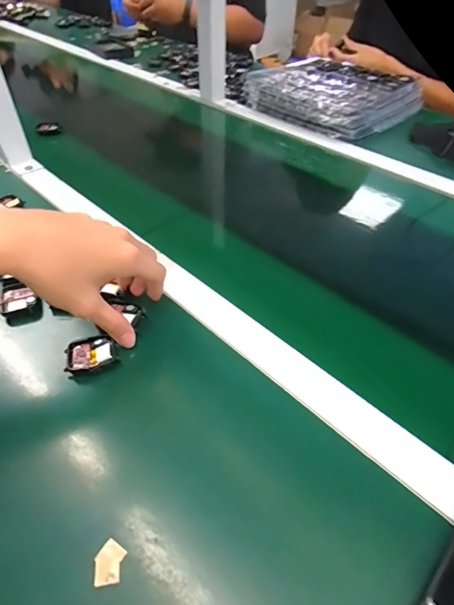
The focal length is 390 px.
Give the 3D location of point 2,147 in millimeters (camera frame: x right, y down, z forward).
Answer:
(-350, -243, 611)

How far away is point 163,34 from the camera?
4.228 ft

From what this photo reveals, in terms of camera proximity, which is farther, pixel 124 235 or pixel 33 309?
pixel 33 309

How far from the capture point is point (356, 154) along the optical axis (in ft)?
2.315

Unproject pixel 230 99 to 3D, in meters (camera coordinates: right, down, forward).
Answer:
(0.007, -0.448, 0.862)

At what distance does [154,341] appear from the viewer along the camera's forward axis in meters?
0.389

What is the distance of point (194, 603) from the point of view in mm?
241

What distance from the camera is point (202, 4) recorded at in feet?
2.394

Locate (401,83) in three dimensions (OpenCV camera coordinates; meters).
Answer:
(0.347, -0.435, 0.777)

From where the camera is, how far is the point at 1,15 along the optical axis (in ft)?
4.737

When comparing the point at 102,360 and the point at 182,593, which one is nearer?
the point at 182,593

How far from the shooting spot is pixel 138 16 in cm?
124.2

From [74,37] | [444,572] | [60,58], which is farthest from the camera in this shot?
[60,58]

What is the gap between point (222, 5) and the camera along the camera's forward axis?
0.755m

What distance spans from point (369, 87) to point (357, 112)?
0.459 ft

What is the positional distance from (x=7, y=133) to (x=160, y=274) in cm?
43.3

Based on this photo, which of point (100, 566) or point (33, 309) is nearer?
point (100, 566)

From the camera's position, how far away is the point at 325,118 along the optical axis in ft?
2.396

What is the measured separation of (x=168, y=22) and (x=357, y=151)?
3.014ft

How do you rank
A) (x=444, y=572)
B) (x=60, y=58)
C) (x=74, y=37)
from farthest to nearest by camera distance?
1. (x=60, y=58)
2. (x=74, y=37)
3. (x=444, y=572)

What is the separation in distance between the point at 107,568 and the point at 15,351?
8.61 inches

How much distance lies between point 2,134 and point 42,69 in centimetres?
187.3

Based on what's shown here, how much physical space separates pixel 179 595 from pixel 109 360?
0.190 metres
